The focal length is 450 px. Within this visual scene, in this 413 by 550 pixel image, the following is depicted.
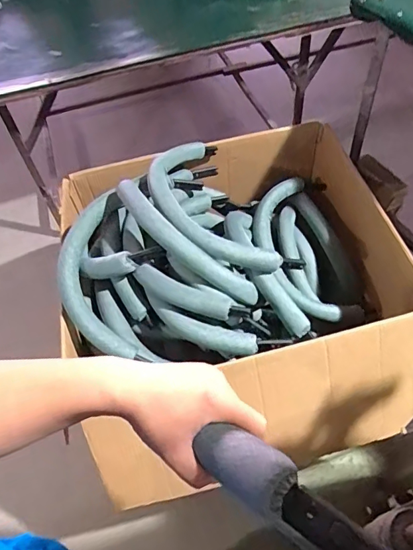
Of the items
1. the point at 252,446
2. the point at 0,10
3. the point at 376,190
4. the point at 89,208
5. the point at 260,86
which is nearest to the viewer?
the point at 252,446

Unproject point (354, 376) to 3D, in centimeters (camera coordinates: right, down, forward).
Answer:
(29.2, 19.9, 90.3)

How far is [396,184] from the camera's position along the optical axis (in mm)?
1184

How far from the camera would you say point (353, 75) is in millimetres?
1529

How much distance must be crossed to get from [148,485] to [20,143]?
3.423 ft

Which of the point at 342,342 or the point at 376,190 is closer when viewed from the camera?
the point at 342,342

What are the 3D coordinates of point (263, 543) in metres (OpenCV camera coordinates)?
(0.142, 0.666, 1.177)

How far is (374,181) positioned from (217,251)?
22.38 inches

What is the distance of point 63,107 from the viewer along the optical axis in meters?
1.77

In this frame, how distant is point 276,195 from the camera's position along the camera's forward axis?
1.19 m

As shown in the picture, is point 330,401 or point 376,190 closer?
point 330,401

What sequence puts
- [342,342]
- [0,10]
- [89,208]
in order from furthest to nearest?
[0,10] → [89,208] → [342,342]

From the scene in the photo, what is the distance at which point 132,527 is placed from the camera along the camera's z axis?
1.24 m

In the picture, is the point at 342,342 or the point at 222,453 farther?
the point at 342,342

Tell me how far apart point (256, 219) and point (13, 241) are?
1.07 metres

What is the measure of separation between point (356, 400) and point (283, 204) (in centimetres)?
54.9

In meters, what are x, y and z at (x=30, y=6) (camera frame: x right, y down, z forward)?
(-0.562, -0.857, 1.347)

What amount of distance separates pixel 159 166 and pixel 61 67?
48.7 centimetres

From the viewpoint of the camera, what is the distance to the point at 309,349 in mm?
864

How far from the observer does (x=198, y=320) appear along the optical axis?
909 mm

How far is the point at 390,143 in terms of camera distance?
74.64 inches

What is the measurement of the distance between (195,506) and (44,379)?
3.337 feet

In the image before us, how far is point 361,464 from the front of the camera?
1192mm
